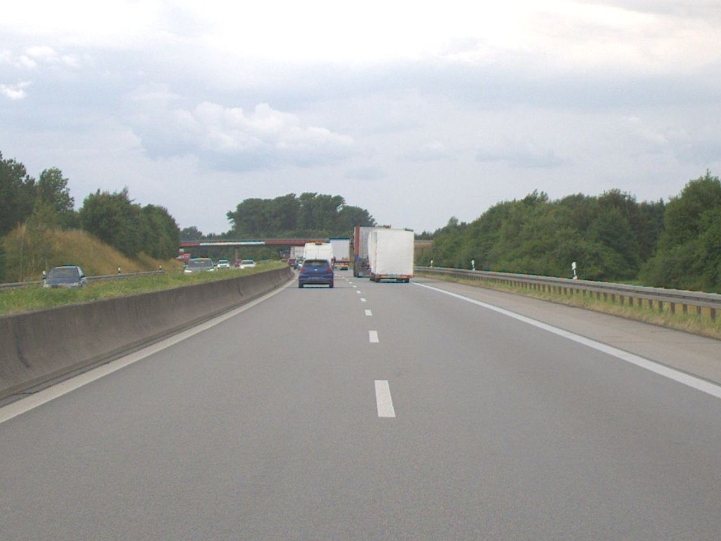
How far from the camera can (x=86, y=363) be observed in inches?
1105

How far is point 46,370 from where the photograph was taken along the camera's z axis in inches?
988

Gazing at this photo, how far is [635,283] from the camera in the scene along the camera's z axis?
2390 inches

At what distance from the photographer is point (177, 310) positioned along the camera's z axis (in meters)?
42.4

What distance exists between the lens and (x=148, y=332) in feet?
118
